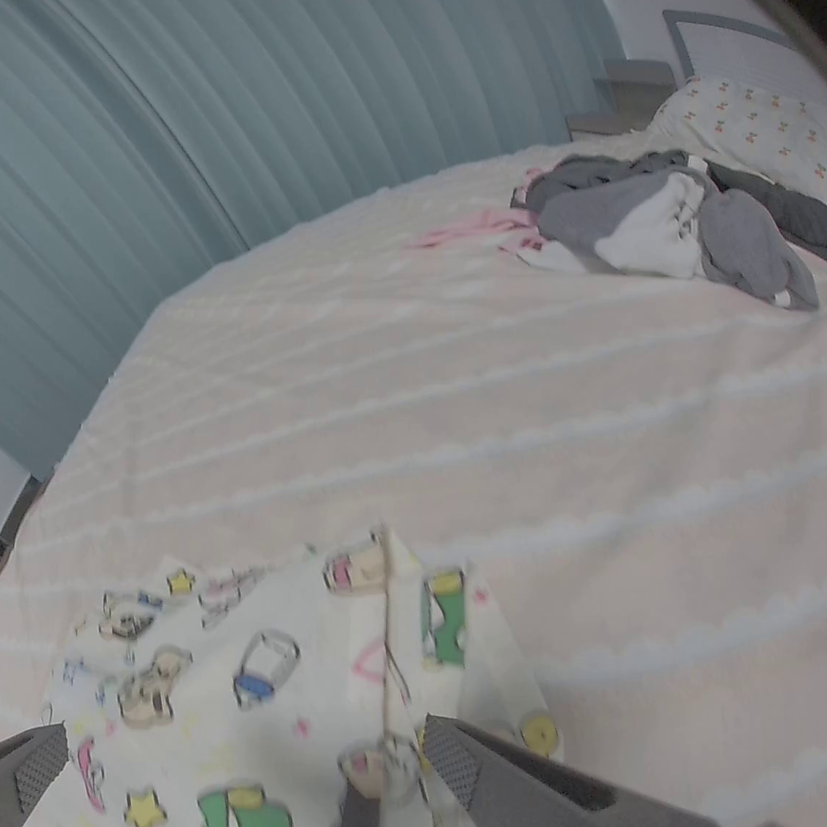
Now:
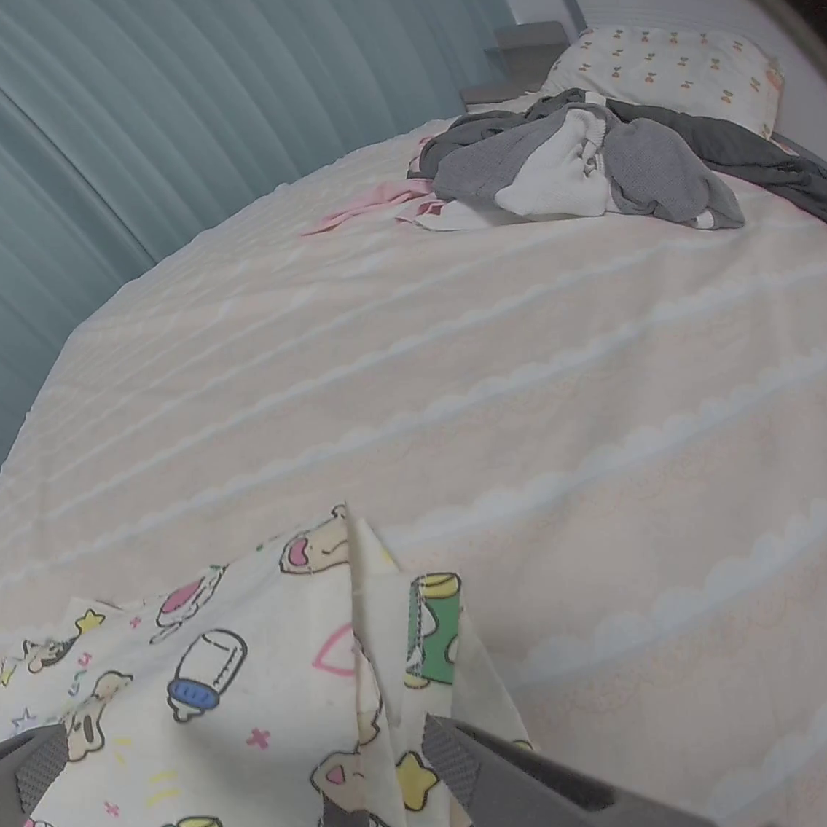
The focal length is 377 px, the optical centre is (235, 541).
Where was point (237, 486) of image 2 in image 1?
[333, 478]
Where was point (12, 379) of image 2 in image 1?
[92, 342]
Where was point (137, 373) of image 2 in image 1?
[232, 356]
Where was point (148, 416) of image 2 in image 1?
[244, 400]
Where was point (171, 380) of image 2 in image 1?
[269, 369]
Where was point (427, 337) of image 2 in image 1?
[519, 371]
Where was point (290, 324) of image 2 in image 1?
[391, 335]
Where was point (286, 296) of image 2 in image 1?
[388, 306]
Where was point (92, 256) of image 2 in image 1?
[186, 233]
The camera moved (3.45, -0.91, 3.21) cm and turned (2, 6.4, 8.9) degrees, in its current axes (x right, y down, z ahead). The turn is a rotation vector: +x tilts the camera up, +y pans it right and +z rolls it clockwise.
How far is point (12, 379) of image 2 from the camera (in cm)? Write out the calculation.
Match in image 1: (92, 342)
Lens distortion: too large to triangulate
Depth by eye ~ 138.3 cm
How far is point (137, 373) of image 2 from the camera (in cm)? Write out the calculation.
Match in image 1: (232, 356)
Lens distortion: too large to triangulate
Depth by eye ~ 49.8 cm
